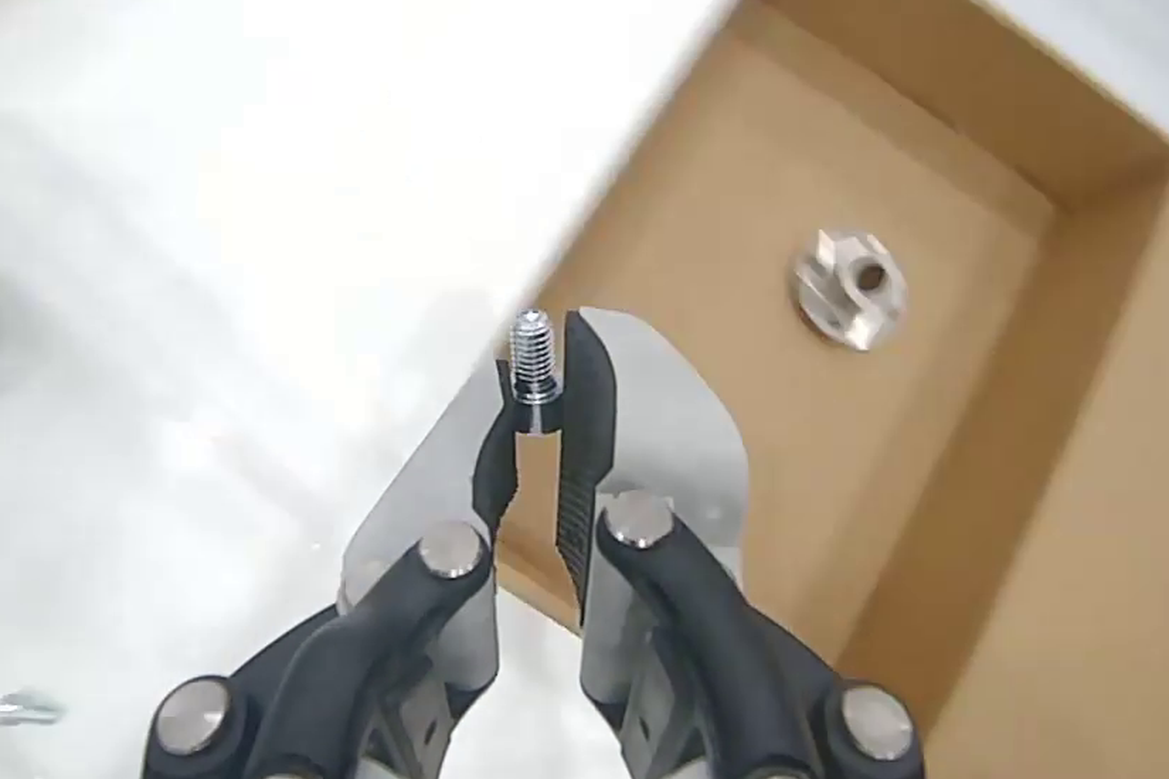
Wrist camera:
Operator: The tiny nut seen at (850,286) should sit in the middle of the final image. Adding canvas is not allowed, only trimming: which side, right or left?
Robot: Left.
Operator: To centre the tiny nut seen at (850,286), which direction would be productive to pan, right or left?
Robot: Right.
